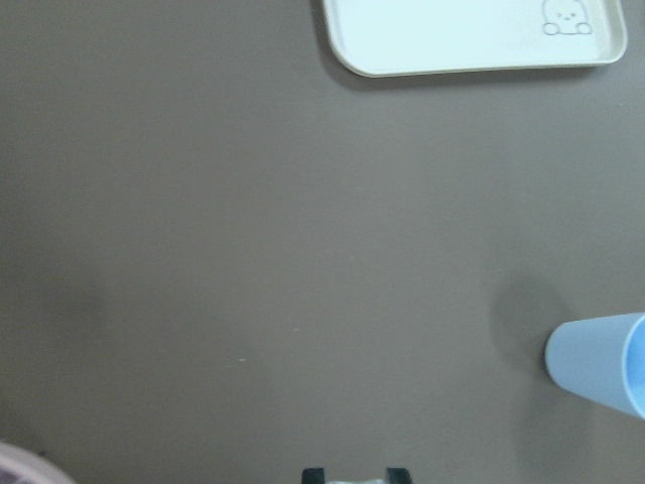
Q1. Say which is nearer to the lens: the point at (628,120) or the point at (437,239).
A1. Going with the point at (437,239).

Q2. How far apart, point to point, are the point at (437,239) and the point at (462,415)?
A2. I get 0.137 meters.

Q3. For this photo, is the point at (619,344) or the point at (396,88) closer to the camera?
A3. The point at (619,344) is closer to the camera.

